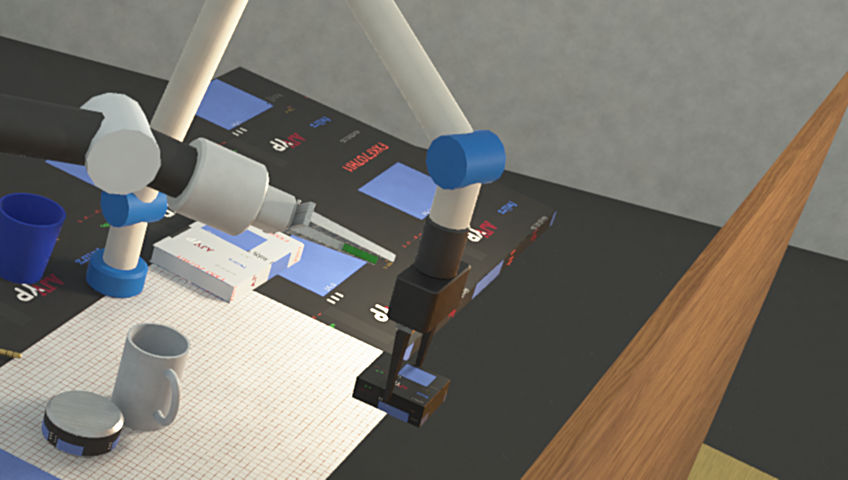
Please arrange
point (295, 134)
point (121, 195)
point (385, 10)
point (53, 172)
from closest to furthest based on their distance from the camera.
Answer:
1. point (385, 10)
2. point (121, 195)
3. point (53, 172)
4. point (295, 134)

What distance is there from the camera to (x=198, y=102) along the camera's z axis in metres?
2.149

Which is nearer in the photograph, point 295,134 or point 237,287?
point 237,287

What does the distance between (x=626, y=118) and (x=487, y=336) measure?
1.136 metres

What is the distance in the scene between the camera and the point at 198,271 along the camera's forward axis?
7.710ft

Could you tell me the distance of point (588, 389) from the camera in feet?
14.302

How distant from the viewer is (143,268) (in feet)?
7.499

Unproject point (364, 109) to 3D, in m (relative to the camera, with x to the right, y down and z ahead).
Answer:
(-0.174, -0.381, 5.294)

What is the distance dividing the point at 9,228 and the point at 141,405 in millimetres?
324

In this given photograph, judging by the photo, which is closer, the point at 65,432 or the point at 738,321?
the point at 65,432

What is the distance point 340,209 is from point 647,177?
283.7cm

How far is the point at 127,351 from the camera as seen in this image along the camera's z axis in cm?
200.9

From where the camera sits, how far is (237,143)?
2.775m

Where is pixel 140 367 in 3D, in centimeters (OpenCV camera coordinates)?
(-31.3, 14.1, 200.1)

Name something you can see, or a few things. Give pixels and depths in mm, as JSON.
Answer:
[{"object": "box", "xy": [407, 390], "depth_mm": 1950}, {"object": "can", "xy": [82, 424], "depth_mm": 1954}]

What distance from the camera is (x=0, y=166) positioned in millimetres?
4494

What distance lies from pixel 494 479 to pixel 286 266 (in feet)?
5.067

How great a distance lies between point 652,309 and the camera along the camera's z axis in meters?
4.843
